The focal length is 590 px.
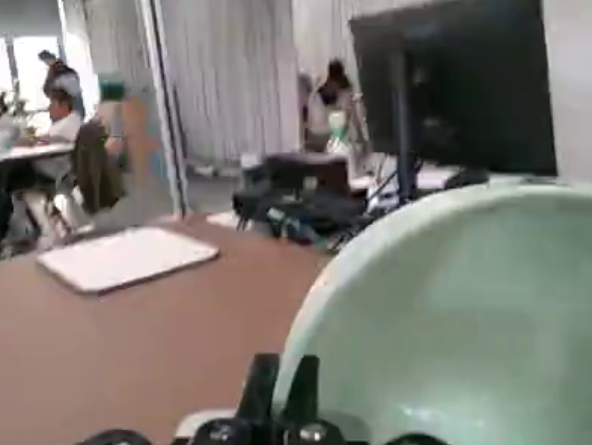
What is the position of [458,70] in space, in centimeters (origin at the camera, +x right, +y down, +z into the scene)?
(29.1, -27.2, 102.3)

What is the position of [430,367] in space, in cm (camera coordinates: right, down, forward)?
(4.1, 4.4, 17.9)

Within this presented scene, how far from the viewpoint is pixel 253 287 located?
0.835 meters

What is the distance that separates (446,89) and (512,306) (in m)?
0.954

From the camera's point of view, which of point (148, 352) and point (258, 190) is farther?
point (258, 190)

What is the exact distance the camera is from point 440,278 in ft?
0.544

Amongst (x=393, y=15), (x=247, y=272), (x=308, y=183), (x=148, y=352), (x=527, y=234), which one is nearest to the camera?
(x=527, y=234)

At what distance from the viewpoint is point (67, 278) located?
959mm

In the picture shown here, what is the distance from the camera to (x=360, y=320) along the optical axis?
0.165 metres

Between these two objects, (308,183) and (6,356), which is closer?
(6,356)

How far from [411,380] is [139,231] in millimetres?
1094

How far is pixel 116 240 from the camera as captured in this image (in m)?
1.149

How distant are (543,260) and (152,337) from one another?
23.94 inches

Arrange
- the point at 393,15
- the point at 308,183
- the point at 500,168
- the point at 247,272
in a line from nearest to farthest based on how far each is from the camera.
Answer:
1. the point at 247,272
2. the point at 500,168
3. the point at 393,15
4. the point at 308,183

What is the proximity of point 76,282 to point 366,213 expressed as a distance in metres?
0.515

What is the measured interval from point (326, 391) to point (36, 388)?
53.5cm

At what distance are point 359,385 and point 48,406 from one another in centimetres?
49.3

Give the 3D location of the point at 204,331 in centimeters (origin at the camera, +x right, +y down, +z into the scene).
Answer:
(-10.9, 12.9, 70.9)

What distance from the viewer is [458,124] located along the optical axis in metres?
1.065

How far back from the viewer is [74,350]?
692 millimetres

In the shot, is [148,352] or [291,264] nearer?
[148,352]

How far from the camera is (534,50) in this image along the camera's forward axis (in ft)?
2.915

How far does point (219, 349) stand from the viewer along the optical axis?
65.4 centimetres
